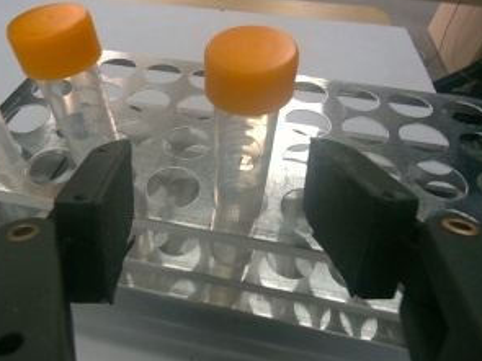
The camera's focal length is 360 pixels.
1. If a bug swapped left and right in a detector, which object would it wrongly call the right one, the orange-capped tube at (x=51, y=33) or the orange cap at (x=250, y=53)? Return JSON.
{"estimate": "the orange-capped tube"}
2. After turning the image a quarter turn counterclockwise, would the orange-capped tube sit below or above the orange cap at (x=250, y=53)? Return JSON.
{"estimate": "below"}
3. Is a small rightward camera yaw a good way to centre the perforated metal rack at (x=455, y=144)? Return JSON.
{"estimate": "yes"}
